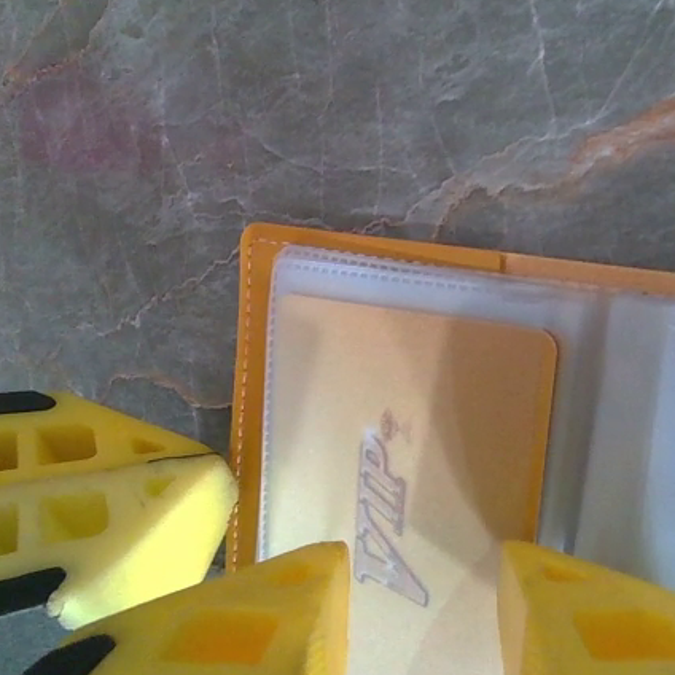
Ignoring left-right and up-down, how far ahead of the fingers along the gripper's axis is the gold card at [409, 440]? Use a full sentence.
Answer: Along where the gripper points, the separation between its tips and the gold card at [409, 440] is 18 millimeters.
